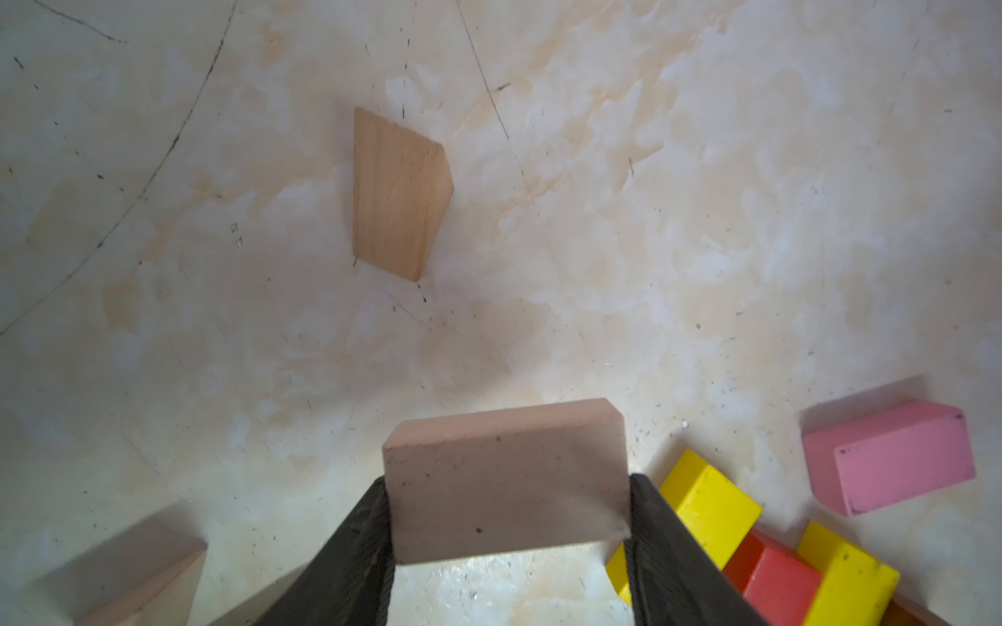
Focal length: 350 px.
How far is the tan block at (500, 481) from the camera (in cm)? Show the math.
Actual size ≈ 5.9 cm
Endpoints: (387, 494), (627, 467)
Apparent size = √((627 - 387)² + (494 - 467)²) = 242 px
Depth = focal length × actual size / apparent size = 350 × 5.9 / 242 = 8.5 cm
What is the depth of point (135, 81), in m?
0.135
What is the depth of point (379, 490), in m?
0.088
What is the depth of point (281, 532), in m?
0.141
